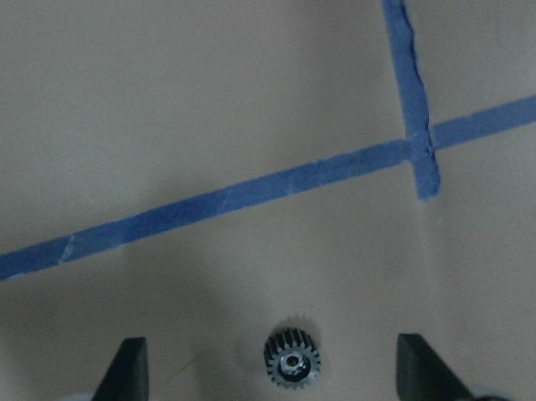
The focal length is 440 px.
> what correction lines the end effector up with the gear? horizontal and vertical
right by 0.011 meters, then down by 0.014 meters
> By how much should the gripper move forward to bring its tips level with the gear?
0.016 meters
